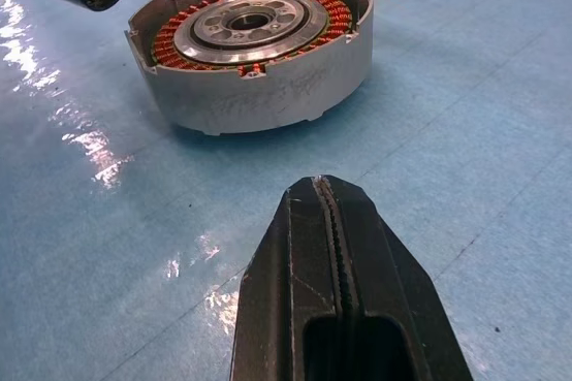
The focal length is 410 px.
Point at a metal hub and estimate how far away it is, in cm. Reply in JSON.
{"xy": [257, 26], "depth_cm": 17.8}
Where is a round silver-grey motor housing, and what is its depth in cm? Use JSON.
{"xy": [225, 100], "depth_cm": 15.0}
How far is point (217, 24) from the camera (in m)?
0.174
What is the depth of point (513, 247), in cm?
12.3
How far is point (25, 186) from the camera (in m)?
0.174
